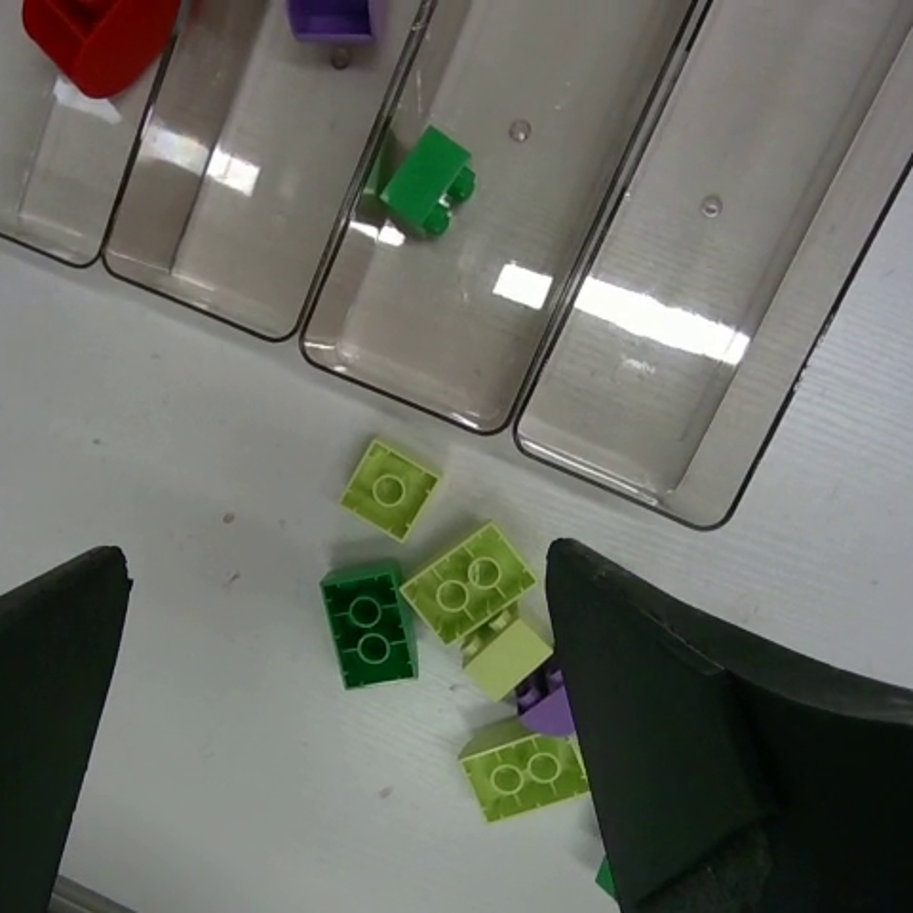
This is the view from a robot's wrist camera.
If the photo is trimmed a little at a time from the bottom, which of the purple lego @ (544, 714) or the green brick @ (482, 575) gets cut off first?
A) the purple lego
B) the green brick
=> A
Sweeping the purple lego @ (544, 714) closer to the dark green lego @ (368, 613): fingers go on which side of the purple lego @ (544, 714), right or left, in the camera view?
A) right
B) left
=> A
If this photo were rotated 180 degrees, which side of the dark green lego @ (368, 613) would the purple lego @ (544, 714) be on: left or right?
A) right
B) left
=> B
